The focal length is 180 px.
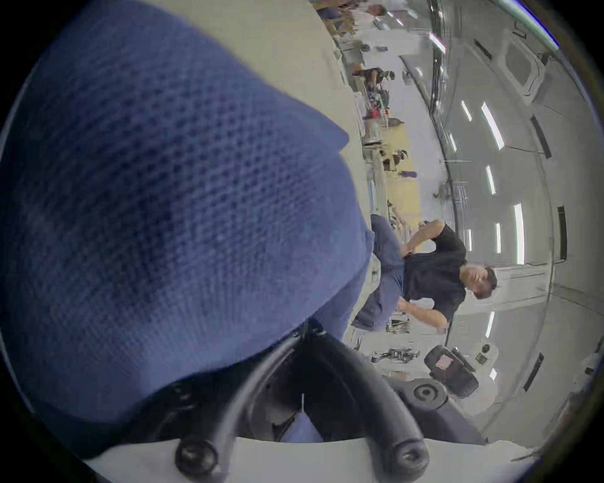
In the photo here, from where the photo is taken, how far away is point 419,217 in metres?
4.027

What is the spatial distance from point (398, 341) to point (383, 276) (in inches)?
167.41

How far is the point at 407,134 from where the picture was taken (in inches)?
164.96

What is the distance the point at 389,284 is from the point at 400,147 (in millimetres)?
4973

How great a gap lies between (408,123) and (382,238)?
26.583 ft

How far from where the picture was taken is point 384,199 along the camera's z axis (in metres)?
2.475

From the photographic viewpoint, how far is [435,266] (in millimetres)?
891

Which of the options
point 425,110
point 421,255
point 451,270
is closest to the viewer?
point 451,270

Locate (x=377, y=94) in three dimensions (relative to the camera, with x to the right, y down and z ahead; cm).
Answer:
(172.1, -336.1, 290.7)

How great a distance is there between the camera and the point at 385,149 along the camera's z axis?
3.236m

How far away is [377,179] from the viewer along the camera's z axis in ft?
8.297

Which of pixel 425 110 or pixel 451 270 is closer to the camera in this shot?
pixel 451 270

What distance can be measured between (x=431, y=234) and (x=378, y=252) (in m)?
0.373

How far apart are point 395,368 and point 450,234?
485.0 cm

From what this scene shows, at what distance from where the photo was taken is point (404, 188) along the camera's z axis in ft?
13.668

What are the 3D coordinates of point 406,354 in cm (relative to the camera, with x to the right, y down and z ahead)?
(280.7, 299.9, 363.0)

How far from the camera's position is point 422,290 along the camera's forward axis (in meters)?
0.899

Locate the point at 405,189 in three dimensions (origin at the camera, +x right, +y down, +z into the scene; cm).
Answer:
(280.0, -143.4, 416.0)

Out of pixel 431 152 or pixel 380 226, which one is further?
pixel 431 152

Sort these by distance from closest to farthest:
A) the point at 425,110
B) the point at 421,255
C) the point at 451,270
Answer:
the point at 451,270 < the point at 421,255 < the point at 425,110

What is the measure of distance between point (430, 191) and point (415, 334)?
5.645m

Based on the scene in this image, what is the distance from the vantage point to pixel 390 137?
419.7 centimetres
